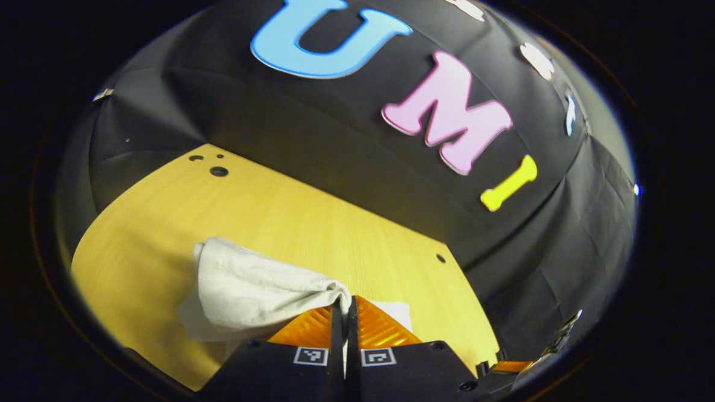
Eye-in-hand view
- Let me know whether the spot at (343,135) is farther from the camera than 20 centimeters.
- Yes.
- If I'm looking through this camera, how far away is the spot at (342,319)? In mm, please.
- About 93 millimeters from the camera.
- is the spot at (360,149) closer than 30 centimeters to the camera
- No.
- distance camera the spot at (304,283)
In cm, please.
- I'd say 11.5 centimeters.
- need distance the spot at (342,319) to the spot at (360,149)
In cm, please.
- roughly 46.2 centimeters
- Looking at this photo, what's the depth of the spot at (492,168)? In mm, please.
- The camera is 480 millimeters from the spot at (492,168).
